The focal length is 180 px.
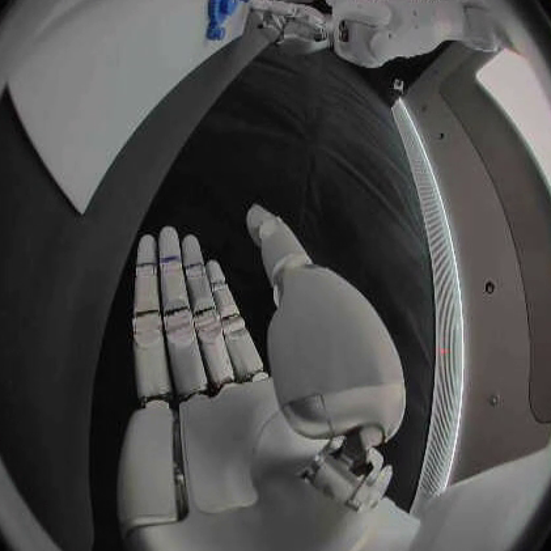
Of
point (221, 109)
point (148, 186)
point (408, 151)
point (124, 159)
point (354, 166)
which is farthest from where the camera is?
point (408, 151)

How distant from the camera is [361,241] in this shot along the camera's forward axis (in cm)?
90.2

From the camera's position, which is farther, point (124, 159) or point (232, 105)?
point (232, 105)

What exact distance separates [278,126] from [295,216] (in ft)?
1.502

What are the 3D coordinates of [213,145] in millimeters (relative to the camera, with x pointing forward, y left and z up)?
(643, 256, 441)

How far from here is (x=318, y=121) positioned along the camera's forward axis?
101.0 cm

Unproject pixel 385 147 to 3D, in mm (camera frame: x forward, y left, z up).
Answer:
(1454, -1151, 1066)

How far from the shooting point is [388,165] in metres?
1.353

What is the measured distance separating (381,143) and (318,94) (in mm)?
797

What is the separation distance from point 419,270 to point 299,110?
4.432ft

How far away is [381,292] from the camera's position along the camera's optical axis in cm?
89.7

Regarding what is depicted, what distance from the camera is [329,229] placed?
810 mm

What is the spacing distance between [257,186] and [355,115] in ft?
4.566

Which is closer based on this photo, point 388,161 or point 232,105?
point 232,105

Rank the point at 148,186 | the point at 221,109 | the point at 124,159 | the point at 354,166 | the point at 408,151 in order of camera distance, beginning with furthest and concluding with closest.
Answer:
the point at 408,151, the point at 354,166, the point at 221,109, the point at 148,186, the point at 124,159

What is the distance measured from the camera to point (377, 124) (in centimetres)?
154.3

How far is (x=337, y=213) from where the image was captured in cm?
86.0

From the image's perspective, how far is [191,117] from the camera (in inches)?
9.25

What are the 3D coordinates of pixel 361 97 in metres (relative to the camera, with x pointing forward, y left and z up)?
(1.600, -1.075, 1.742)

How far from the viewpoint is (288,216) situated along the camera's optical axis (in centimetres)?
72.4

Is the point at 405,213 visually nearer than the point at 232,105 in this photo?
No

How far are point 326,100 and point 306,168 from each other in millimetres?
826

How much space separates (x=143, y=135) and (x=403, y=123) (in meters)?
3.153
